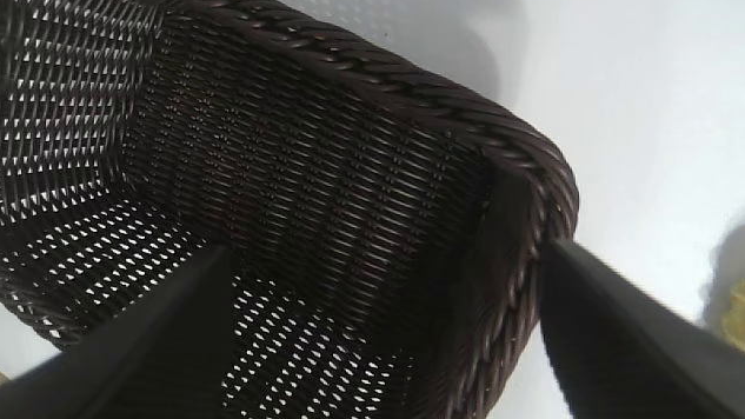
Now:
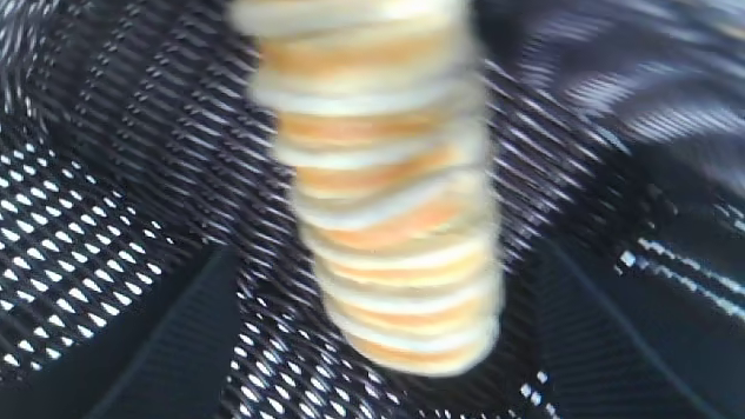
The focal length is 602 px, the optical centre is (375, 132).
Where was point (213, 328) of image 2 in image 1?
on the gripper
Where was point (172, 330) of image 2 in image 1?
on the gripper
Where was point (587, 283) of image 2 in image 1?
on the gripper
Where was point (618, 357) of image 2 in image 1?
on the gripper
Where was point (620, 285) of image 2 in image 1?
on the gripper
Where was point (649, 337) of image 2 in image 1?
on the gripper
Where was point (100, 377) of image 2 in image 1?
on the gripper
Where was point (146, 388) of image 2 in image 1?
on the gripper
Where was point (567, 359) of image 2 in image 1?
on the gripper
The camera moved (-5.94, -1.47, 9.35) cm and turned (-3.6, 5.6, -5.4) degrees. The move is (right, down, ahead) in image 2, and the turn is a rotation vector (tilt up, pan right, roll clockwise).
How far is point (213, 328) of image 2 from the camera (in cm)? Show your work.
Same point in image 1: it moves with the camera, so can't triangulate
Depth by eye: about 10.7 cm
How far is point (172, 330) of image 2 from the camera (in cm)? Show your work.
Same point in image 1: it moves with the camera, so can't triangulate
Depth by eye: about 8.9 cm
